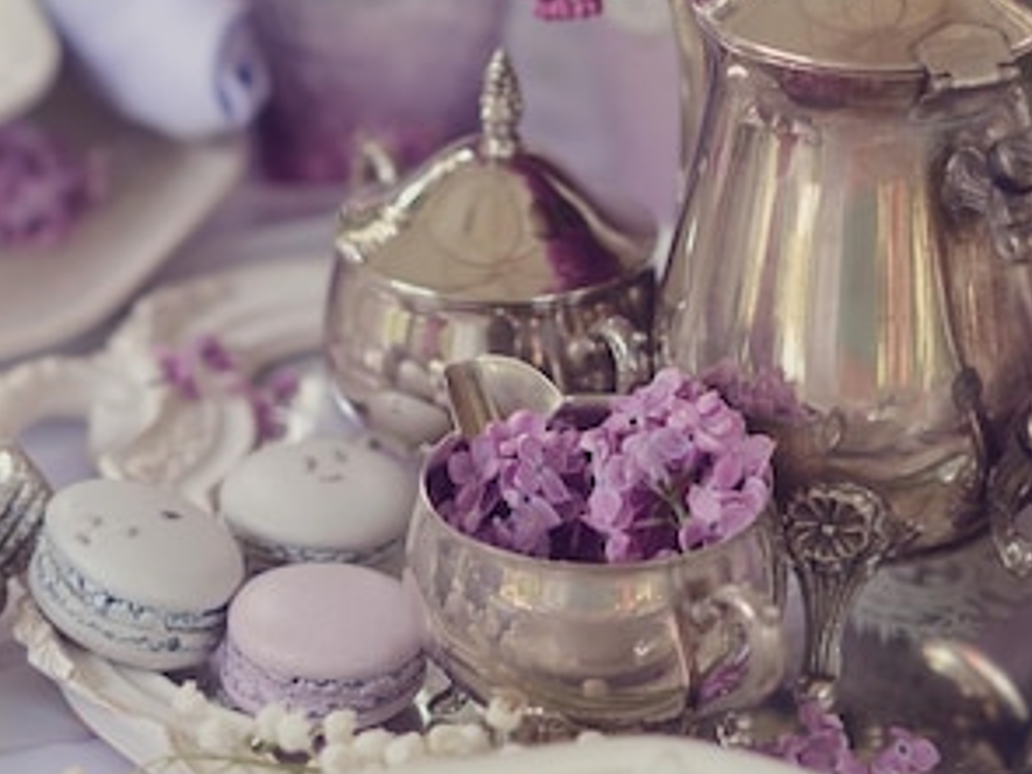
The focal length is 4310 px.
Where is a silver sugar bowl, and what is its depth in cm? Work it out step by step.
Pixel: (481, 274)
Endpoints: (327, 320), (652, 225)
Size in the image = √((652 - 327)² + (320 - 225)²) = 339 px
Actual size ≈ 9.0 cm
Distance from the camera = focal length · actual size / size in the image = 4310 · 9.0 / 339 = 114.4 cm
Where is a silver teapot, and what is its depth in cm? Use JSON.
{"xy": [893, 236], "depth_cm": 107.5}
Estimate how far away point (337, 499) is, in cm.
112.5
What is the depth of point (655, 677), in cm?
103.0
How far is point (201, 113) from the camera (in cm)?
143.3
